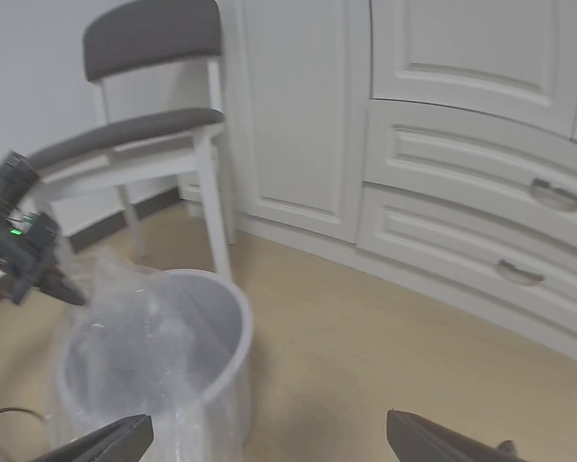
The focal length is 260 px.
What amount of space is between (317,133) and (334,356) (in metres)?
0.517

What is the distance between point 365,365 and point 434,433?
1.479ft

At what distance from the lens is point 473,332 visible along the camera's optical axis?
0.509 metres

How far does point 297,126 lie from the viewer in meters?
0.660

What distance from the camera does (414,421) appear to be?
0.226 feet

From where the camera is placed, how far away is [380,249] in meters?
0.655

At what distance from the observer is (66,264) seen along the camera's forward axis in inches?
16.97

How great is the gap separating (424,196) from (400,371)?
368 mm

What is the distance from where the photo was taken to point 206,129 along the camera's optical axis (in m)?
0.387

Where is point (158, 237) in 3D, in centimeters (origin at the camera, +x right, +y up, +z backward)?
(-52.2, -1.2, -97.2)

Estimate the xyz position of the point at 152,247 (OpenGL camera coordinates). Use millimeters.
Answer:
(-516, -45, -904)

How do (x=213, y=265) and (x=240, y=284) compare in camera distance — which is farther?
(x=213, y=265)

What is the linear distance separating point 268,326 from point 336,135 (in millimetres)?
471

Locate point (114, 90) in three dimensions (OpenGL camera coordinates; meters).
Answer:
(-0.679, 0.612, -0.883)

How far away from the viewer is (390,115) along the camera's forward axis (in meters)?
0.514

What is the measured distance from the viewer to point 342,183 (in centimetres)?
65.3

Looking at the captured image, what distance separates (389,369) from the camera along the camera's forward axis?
0.437 meters

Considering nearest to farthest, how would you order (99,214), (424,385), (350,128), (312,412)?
(312,412) → (424,385) → (350,128) → (99,214)

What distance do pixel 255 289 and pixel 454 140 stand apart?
567mm

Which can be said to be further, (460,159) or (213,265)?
(213,265)

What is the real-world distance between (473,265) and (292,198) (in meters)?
0.500

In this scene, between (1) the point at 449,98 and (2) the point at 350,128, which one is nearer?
(1) the point at 449,98

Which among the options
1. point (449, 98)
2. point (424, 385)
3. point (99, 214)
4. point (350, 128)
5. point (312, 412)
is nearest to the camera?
point (312, 412)
